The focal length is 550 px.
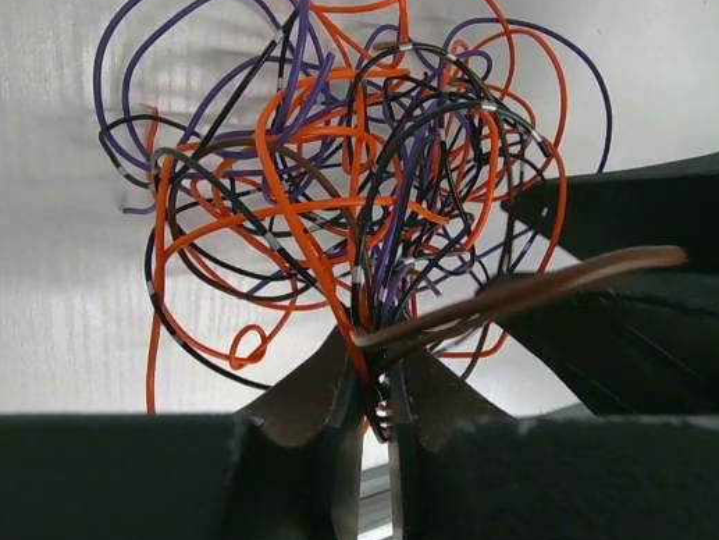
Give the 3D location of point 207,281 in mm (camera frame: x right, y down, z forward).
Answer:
(-55, 4, 195)

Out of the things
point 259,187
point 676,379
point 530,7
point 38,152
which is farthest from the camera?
point 530,7

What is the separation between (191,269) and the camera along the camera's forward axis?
19.4 centimetres

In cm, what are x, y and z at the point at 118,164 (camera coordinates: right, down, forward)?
(-7.8, -3.4, 17.5)

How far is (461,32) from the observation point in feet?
0.74

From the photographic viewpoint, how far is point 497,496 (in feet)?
0.11

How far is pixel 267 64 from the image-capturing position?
7.56 inches

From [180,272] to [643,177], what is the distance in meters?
0.17

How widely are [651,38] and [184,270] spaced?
0.890ft

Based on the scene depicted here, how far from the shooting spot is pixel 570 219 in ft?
0.64

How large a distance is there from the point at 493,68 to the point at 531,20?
0.03 meters

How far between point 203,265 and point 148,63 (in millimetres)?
70

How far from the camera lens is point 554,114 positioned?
269 mm

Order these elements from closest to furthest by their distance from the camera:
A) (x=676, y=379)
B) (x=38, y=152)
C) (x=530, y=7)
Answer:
(x=676, y=379) < (x=38, y=152) < (x=530, y=7)

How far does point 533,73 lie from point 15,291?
229mm

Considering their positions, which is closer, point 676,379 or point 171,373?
point 676,379

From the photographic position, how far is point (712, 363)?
0.13 metres

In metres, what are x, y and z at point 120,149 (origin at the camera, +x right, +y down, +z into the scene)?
(-0.077, -0.038, 0.173)

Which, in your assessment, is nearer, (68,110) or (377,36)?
(68,110)

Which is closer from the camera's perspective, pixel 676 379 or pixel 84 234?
pixel 676 379

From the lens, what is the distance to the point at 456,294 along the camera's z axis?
0.902 feet

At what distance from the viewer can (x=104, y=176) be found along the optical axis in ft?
0.58

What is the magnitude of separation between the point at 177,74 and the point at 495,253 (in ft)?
0.57
